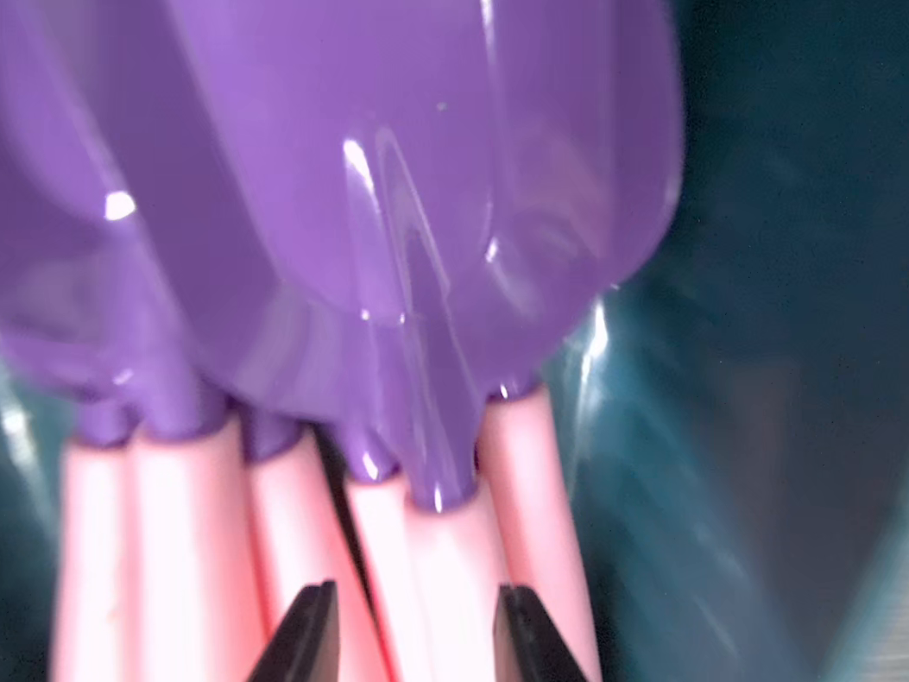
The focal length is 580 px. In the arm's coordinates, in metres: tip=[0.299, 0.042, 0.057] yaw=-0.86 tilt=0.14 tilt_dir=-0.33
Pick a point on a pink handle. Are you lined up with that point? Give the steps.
Pink handle: pixel (294, 517)
Spot straight below the gripper: (422, 540)
Error right in the picture ≈ -0.024 m
Error up in the picture ≈ 0.002 m
Picture right, in the arm's axes = (cos(yaw), sin(yaw)) = (cos(-0.86), sin(-0.86)) = (0.652, -0.758)
Picture up, in the arm's axes = (-sin(yaw), cos(yaw)) = (0.758, 0.652)
Move = error right · picture right + error up · picture up = -0.024 · (0.652, -0.758) + 0.002 · (0.758, 0.652) = (-0.014, 0.019) m
Goal = tip + move = (0.299, 0.042) + (-0.014, 0.019) = (0.285, 0.061) m
Length of the move = √((-0.014)² + 0.019²) = 0.024 m
Lined up (within 0.02 m)? 0.024 ≥ 0.02, so no
